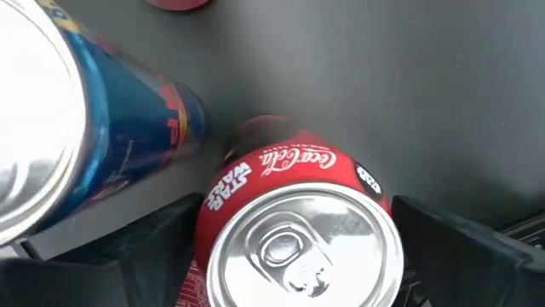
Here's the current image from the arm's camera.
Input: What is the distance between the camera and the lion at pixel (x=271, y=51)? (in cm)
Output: I'd need a view that shows the lion, and this one doesn't.
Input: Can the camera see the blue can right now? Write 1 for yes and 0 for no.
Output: 1
